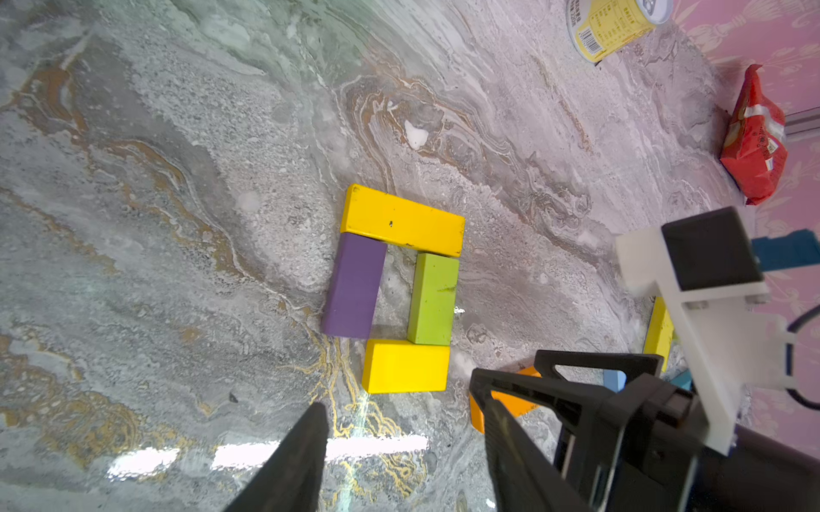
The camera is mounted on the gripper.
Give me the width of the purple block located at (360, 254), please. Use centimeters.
3.0 centimeters.
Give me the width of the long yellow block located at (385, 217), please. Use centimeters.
3.0 centimeters.
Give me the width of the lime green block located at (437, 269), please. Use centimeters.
3.2 centimeters.
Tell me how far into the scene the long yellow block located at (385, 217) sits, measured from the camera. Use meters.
0.192 meters.
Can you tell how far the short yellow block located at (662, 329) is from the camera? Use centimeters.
35.3 centimeters.
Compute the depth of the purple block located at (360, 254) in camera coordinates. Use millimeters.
183 millimeters.
